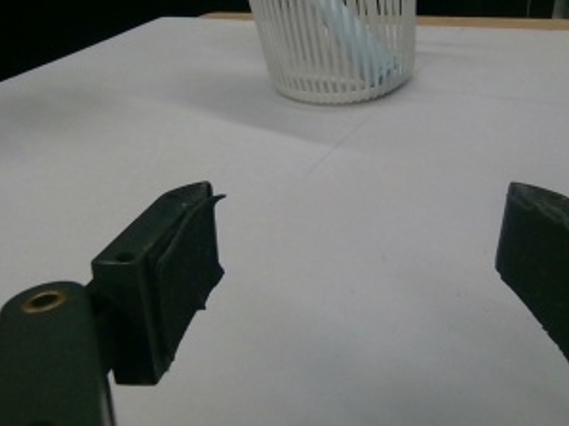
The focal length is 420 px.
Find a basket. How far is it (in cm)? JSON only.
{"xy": [333, 33], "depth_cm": 29.0}
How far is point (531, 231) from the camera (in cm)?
8.6
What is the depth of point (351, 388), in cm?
14.6
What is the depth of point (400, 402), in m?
0.139
